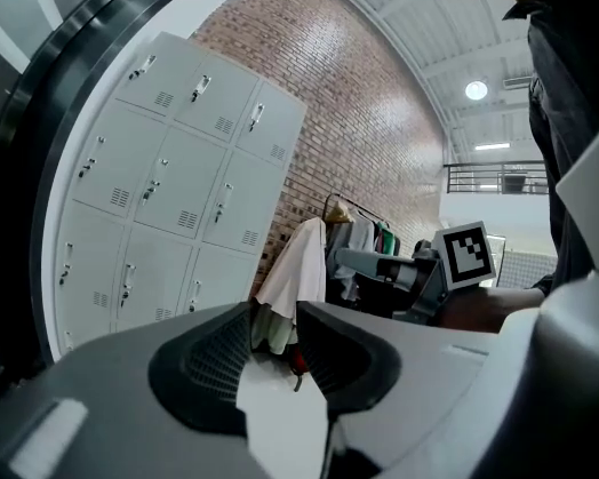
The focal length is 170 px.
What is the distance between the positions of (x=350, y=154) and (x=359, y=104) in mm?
763

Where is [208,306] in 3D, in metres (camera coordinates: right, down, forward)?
(-0.415, 0.327, 0.721)

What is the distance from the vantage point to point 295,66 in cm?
117.2

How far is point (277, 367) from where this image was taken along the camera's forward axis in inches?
51.57

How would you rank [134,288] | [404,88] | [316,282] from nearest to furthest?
[134,288]
[316,282]
[404,88]

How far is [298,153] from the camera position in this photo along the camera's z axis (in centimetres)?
134.7

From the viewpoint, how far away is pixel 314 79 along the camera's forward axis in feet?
4.321

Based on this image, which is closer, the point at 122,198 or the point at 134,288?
the point at 122,198

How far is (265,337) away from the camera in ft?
3.898

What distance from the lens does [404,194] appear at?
8.649ft

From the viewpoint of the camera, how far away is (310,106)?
1.339m

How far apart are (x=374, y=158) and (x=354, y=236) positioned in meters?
1.318

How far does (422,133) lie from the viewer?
3.093m

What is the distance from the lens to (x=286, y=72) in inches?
44.65

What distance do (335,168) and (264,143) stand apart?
3.449 feet

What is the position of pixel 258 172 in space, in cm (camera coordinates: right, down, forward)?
(-18.7, -31.7, 75.3)

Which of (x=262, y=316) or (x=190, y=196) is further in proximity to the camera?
(x=262, y=316)

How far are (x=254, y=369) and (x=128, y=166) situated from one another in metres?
1.551

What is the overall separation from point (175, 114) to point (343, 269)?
4.571ft

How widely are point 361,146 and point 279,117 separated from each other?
1429 millimetres

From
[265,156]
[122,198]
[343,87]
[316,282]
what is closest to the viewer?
[122,198]

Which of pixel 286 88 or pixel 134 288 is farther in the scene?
pixel 286 88

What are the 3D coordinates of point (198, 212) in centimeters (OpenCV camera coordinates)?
(-41.4, -10.8, 62.7)
